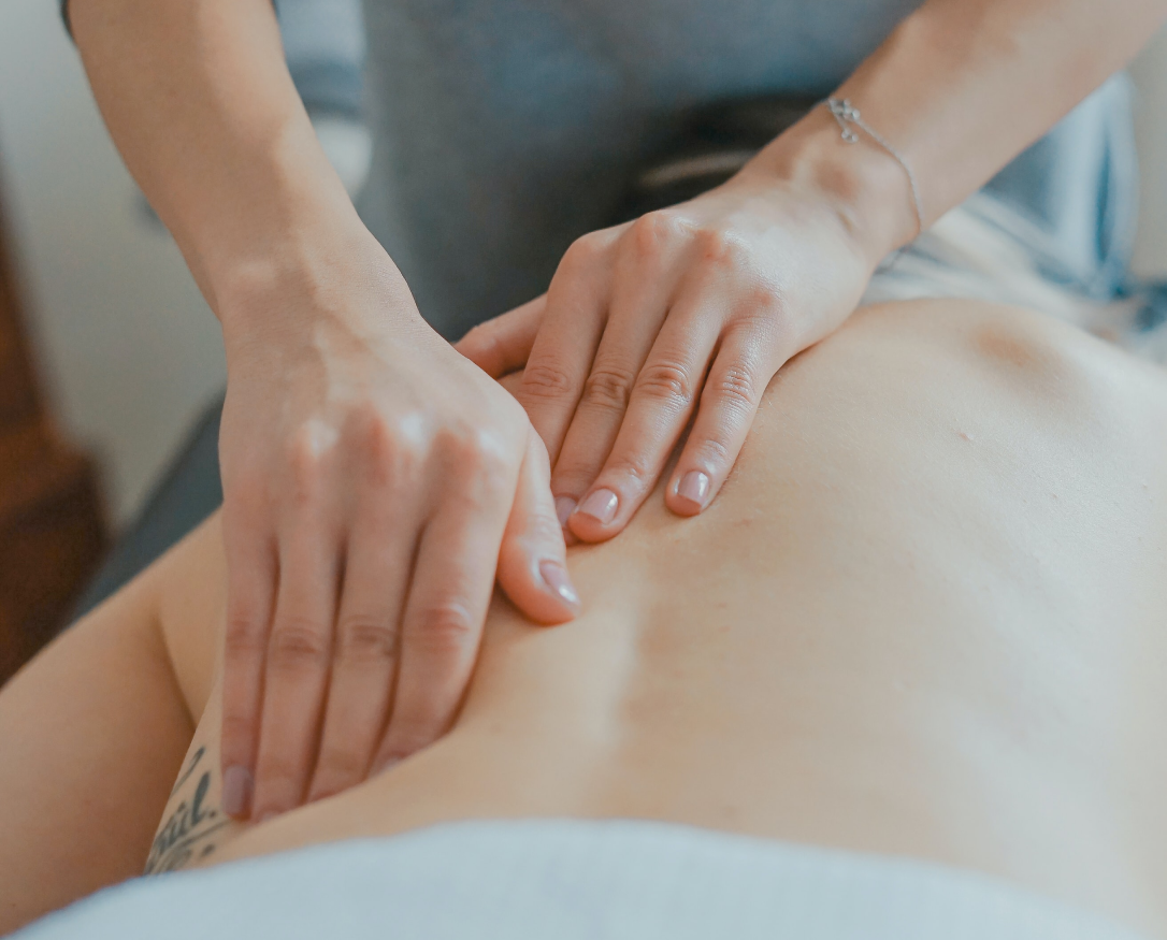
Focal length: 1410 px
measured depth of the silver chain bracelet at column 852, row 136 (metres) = 0.475
